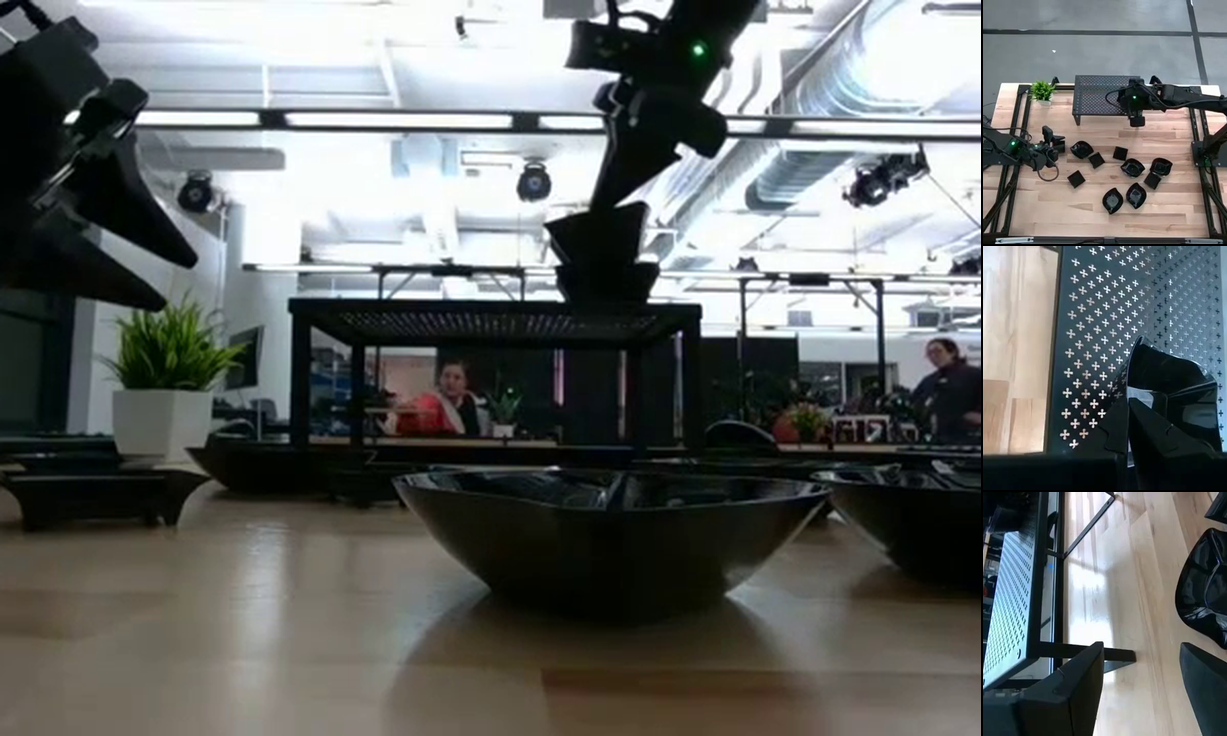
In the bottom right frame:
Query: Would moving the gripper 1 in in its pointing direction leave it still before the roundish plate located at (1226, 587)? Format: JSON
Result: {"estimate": true}
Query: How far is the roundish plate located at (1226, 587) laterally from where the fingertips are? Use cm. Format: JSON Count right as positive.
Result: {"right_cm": 7.4}
